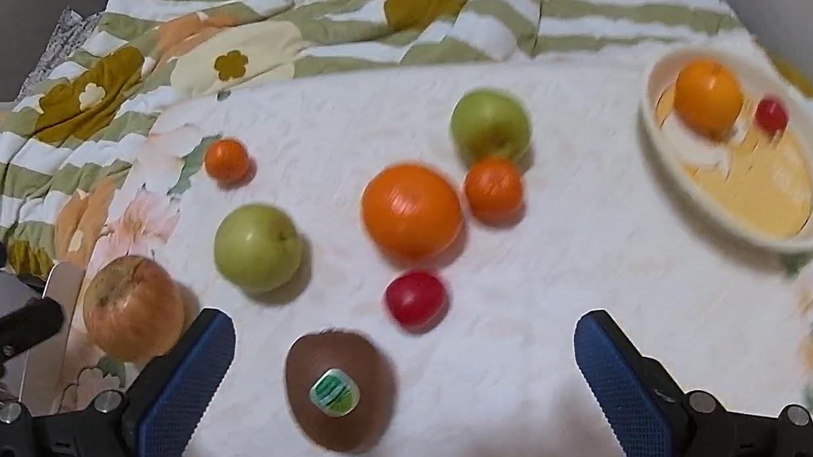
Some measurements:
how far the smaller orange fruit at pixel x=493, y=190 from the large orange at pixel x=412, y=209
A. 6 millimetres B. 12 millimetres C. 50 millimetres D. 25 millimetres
C

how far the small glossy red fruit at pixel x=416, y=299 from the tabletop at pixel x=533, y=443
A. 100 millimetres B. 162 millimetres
A

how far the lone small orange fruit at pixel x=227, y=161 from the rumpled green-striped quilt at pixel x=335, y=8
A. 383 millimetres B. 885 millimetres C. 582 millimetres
C

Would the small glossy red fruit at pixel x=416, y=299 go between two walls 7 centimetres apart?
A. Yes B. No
A

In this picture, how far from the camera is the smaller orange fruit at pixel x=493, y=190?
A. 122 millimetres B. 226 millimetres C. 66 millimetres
B

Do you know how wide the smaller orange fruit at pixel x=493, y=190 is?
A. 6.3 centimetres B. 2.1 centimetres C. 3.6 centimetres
C

